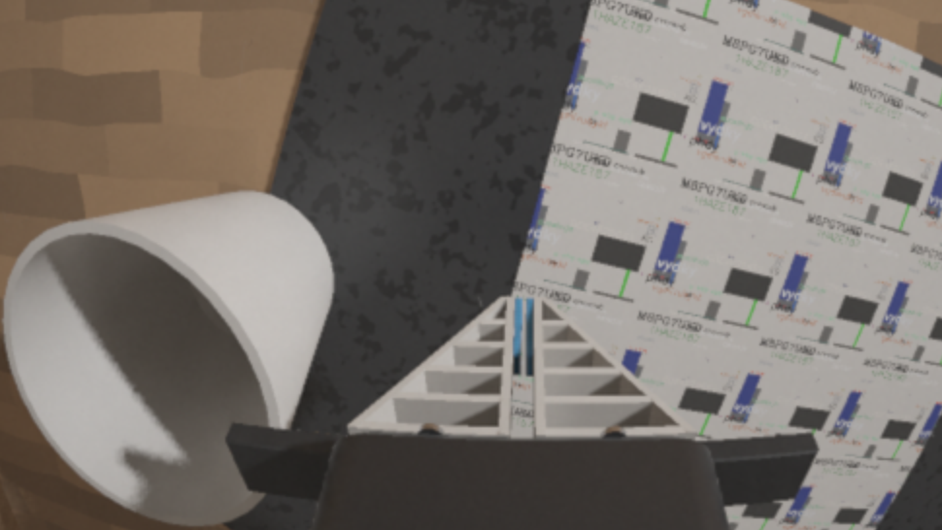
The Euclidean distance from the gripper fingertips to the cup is 0.137 m.
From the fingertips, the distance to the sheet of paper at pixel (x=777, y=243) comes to 0.107 m.
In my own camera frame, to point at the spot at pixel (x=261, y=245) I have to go up.
